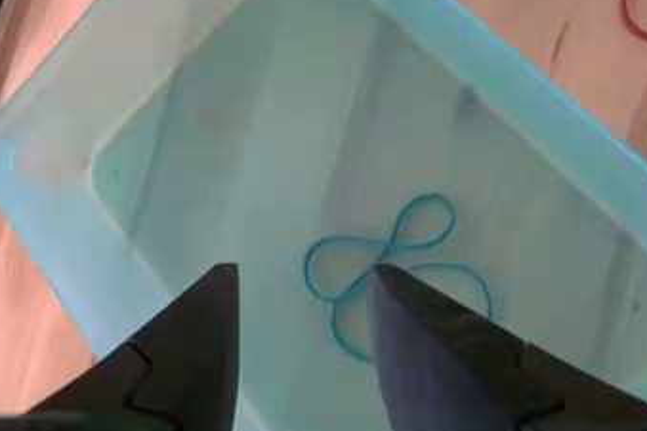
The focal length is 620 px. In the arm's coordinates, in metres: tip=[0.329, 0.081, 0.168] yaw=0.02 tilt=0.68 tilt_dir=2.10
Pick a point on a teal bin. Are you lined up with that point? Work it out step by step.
Teal bin: at (275, 90)
Going straight down, the gripper lands at: (419, 312)
Error right in the image: about -0.059 m
Error up in the image: about 0.103 m
Image right, in the arm's axes = (cos(yaw), sin(yaw)) = (cos(0.02), sin(0.02)) = (1.000, 0.020)
Image up, in the arm's axes = (-sin(yaw), cos(yaw)) = (-0.020, 1.000)
Move = error right * image right + error up * image up = -0.059 * (1.000, 0.020) + 0.103 * (-0.020, 1.000) = (-0.061, 0.102) m
New position = tip + move = (0.329, 0.081) + (-0.061, 0.102) = (0.268, 0.183) m
Distance to move = sqrt((-0.061)^2 + 0.102^2) = 0.119 m
Lined up (within 0.02 m)? 0.119 >= 0.02, so no
